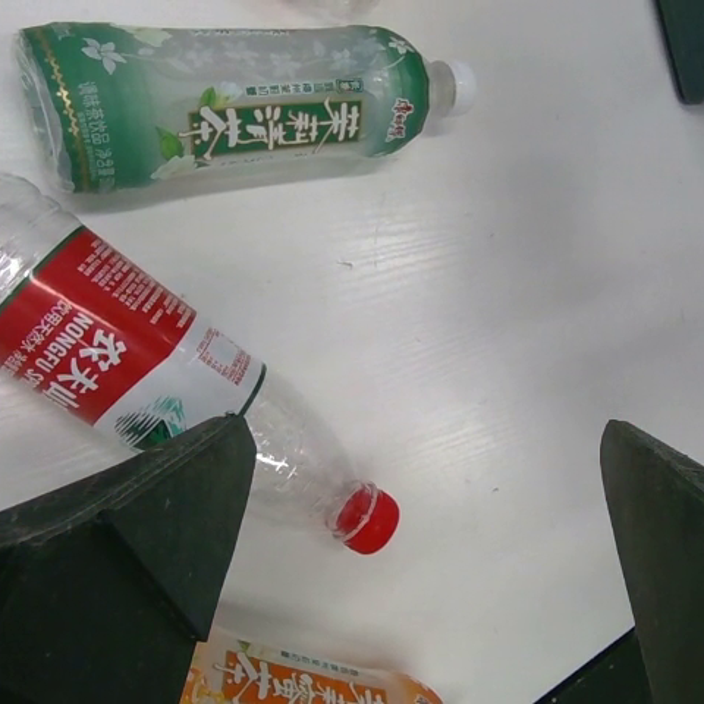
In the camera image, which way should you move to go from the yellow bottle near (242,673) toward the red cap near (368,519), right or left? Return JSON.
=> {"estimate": "right"}
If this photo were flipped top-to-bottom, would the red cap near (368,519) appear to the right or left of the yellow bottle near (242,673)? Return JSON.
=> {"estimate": "right"}
